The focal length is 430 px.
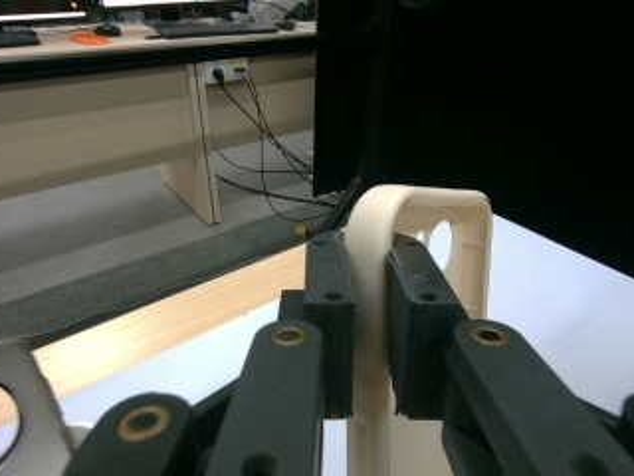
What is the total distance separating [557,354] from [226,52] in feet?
3.400

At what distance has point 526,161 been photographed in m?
1.127

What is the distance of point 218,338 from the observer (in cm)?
42.2

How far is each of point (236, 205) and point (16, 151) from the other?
35.51 inches

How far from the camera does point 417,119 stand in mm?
1386

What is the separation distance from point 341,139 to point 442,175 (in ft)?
1.305

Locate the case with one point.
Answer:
(422, 223)

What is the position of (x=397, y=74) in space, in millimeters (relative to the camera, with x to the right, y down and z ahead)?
(258, -524, 1371)

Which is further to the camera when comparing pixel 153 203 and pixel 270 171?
pixel 270 171

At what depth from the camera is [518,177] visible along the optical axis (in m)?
1.160

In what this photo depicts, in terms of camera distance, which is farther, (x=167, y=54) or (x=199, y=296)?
(x=167, y=54)

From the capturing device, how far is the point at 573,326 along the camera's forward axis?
1.429 ft

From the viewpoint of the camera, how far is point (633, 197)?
3.112 feet

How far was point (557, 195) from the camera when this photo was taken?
1.088 meters

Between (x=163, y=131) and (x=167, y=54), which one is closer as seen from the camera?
(x=167, y=54)

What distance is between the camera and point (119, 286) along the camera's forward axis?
1543 millimetres

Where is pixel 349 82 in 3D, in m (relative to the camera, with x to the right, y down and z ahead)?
(0.110, -0.520, 1.434)

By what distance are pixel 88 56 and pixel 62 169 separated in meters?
0.643
